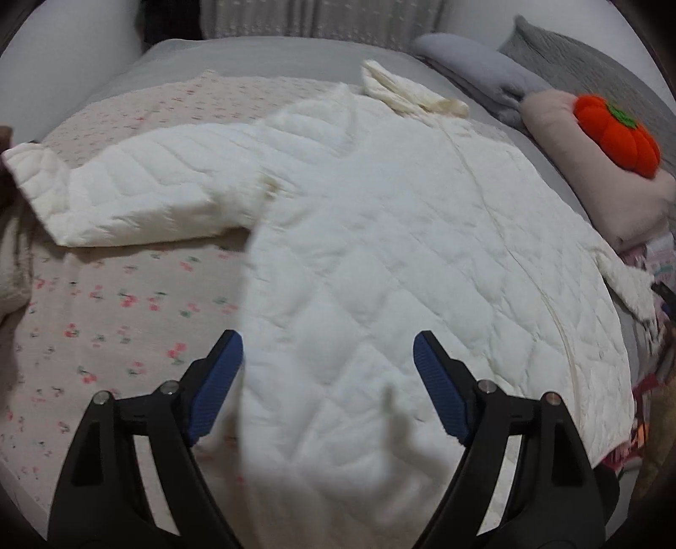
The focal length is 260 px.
- For this image, is the camera closer to the spot at <247, 73> or not, when compared with the spot at <461, 433>?
A. Yes
B. No
- B
- How far back from the lens is the spot at <431, 224>?
A. 20 centimetres
B. 6 centimetres
C. 14 centimetres
D. 9 centimetres
- A
- Find the depth of the spot at <338, 140>.
A. 12 centimetres
B. 25 centimetres
C. 6 centimetres
D. 50 centimetres
- B
- What is the depth value of the spot at <439, 358>?
A. 9 centimetres
B. 4 centimetres
C. 6 centimetres
D. 14 centimetres
- A
- What is the depth value of the spot at <444, 84>?
A. 70 centimetres
B. 111 centimetres
- A
- The spot at <292, 177> — depth?
A. 7 centimetres
B. 4 centimetres
C. 21 centimetres
D. 12 centimetres
- C
- Measure how far the spot at <247, 73> and the spot at <431, 224> are from each other.
A. 37 centimetres
B. 59 centimetres
- B
